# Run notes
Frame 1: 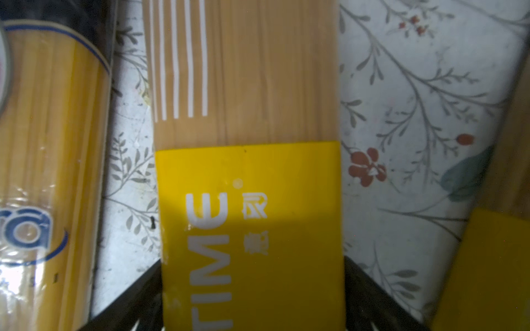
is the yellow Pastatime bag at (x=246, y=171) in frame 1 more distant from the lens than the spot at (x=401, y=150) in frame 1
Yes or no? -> no
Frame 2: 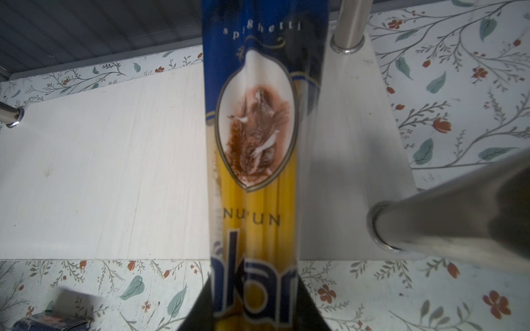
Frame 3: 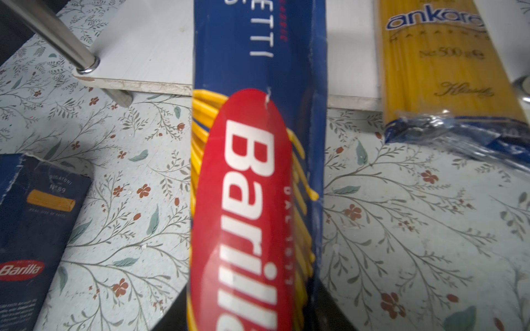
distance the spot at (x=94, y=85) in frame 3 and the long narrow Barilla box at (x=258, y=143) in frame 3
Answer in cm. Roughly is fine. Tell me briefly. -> Straight line: 29 cm.
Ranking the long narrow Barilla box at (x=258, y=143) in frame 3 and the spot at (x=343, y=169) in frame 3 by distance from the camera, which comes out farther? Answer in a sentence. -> The spot at (x=343, y=169) in frame 3 is further away.
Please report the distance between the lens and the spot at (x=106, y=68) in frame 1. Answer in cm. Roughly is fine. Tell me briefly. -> 9 cm or so.
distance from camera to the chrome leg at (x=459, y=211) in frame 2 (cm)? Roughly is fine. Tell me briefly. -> 7 cm or so.
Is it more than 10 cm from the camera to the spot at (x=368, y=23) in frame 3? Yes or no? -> yes
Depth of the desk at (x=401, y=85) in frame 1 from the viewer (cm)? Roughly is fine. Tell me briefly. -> 9 cm or so.
